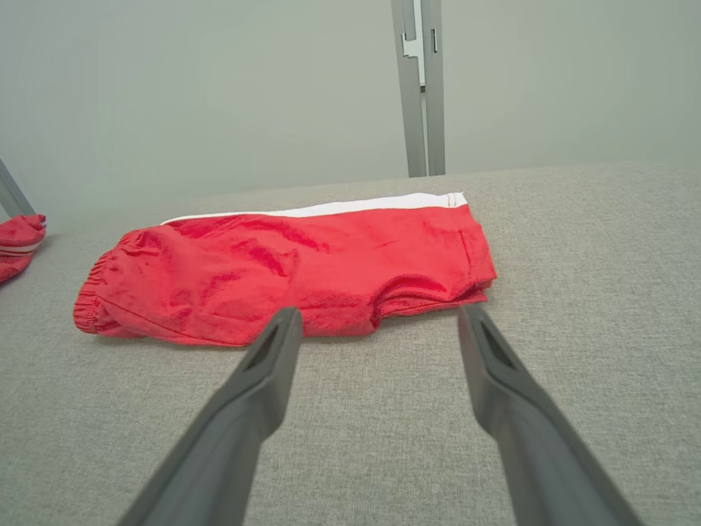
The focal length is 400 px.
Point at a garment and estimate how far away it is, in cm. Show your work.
Pixel: (366, 260)
Endpoints: (79, 294), (489, 254)
Span in pixels = √((489 - 79)² + (294 - 254)²) = 412 px
Physical span ≈ 30.7 cm
Distance = focal length × physical span / span in pixels = 400 × 30.7 / 412 = 29.8 cm
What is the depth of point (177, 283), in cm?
28.8
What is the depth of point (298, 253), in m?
0.30
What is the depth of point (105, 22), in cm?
71.8
